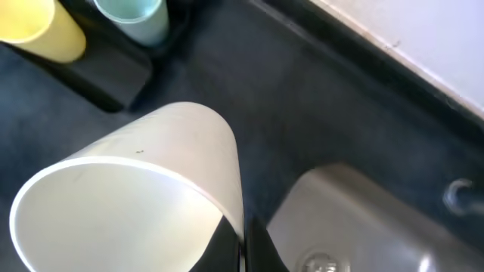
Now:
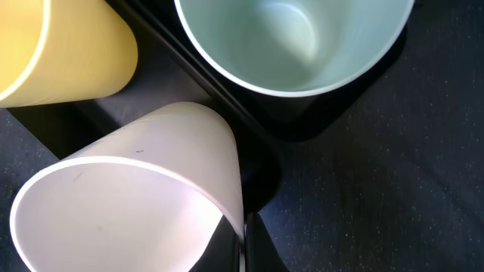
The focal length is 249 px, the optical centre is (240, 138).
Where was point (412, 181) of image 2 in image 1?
[221, 74]
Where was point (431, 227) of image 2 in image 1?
[237, 95]
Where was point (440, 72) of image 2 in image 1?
[219, 25]
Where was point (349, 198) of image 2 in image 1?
[194, 88]
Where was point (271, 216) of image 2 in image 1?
[157, 104]
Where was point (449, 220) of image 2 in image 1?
[244, 90]
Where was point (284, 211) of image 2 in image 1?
[163, 100]
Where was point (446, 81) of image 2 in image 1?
[223, 28]
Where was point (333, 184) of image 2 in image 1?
[184, 82]
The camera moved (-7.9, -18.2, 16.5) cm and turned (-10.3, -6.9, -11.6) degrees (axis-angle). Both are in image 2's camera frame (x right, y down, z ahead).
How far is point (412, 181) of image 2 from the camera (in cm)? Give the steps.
In image 1: (221, 74)
Lens distortion: small
Corrected for the turn = (221, 74) rotated by (10.3, 6.9, 11.6) degrees = (270, 24)
Disparity in y = 24 - 181 = -157 px
Pixels from centre = 24 - 138 = -114 px
Depth = (focal length × move down - pixels from centre × move ahead) / disparity = (249 × (-18.2) - (-114) × 16.5) / (-157) = (-4531.8 - (-1881)) / (-157) = -2650.8 / (-157) = 16.9 cm
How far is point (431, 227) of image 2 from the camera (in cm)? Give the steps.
In image 1: (237, 95)
Lens distortion: small
Corrected for the turn = (237, 95) rotated by (10.3, 6.9, 11.6) degrees = (282, 50)
Disparity in y = 50 - 227 = -177 px
Pixels from centre = 50 - 138 = -88 px
Depth = (focal length × move down - pixels from centre × move ahead) / disparity = (249 × (-18.2) - (-88) × 16.5) / (-177) = (-4531.8 - (-1452)) / (-177) = -3079.8 / (-177) = 17.4 cm
